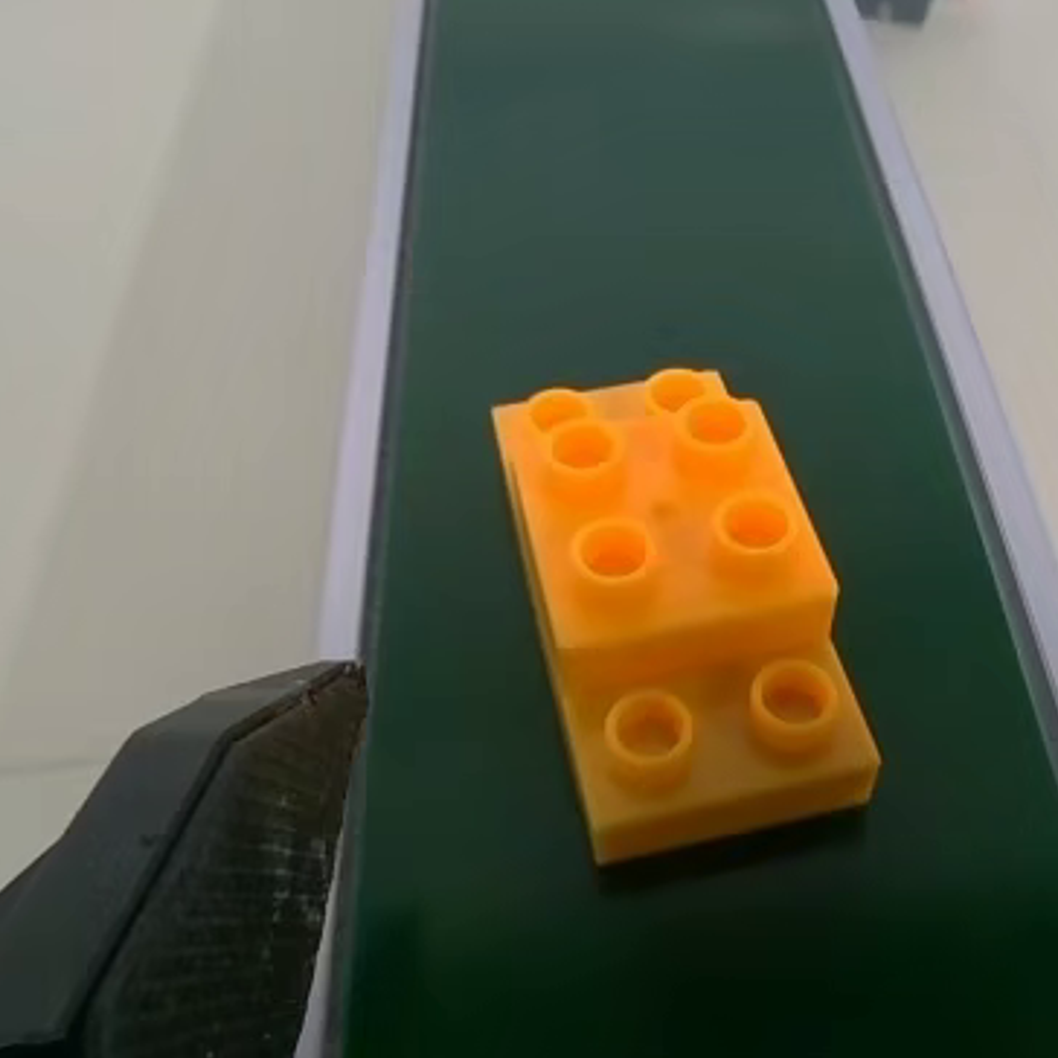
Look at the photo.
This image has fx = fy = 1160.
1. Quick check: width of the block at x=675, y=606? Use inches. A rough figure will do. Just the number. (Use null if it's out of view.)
1
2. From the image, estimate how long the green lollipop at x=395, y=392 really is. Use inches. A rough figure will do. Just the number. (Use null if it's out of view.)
null
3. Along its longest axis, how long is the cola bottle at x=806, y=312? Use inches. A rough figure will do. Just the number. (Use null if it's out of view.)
null
